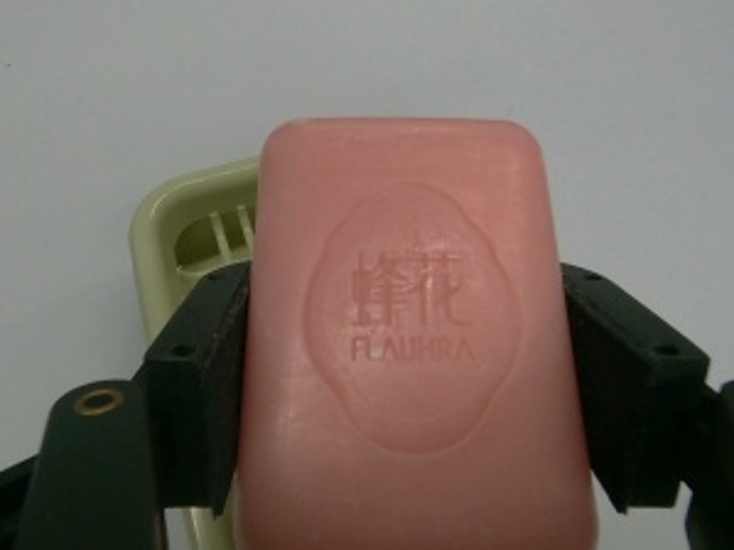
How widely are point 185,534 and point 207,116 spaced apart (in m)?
0.153

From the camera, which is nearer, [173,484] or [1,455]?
[173,484]

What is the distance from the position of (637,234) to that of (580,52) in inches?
3.76

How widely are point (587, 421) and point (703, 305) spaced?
13.4 cm

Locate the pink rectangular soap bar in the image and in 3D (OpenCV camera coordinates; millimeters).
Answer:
(411,344), at (6, 10, 78)

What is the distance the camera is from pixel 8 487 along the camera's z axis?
0.201ft

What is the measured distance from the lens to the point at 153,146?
204mm

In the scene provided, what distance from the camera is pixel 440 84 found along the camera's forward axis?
22.8 cm

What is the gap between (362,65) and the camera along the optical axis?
0.231m

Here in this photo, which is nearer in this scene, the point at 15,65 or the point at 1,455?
the point at 1,455

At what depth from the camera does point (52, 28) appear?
0.231 m

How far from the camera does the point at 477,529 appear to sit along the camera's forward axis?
7.1cm

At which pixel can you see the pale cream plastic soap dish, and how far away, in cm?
[190, 227], 16.4 cm

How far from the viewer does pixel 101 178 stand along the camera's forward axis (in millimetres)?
196

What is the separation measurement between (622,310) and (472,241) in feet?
0.080

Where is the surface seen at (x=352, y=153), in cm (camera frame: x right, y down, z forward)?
(-0.3, -2.0, 8.9)

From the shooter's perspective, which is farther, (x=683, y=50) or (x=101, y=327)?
(x=683, y=50)

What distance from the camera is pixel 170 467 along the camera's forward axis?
0.231 ft

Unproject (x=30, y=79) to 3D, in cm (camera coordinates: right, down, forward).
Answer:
(-14.2, -8.2, 21.6)
